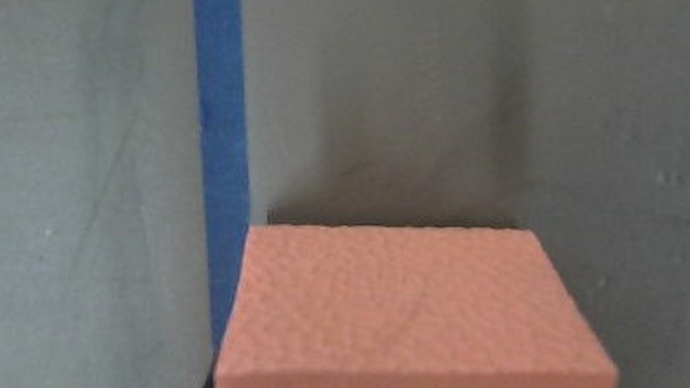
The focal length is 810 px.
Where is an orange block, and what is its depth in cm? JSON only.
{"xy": [416, 369], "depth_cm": 11.5}
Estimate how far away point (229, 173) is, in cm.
17.3
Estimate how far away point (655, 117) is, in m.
0.166
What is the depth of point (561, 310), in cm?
13.3
